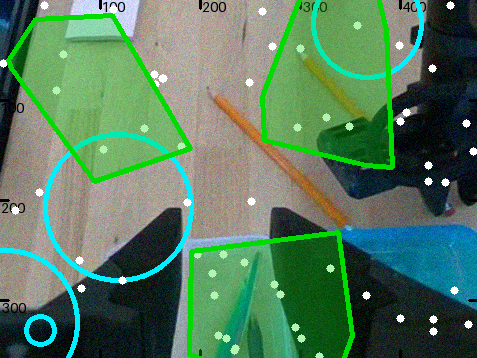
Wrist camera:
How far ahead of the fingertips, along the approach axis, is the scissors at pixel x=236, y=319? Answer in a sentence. Along where the gripper points, the separation between its tips and the scissors at pixel x=236, y=319 is 142 millimetres.
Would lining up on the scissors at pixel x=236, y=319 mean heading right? yes
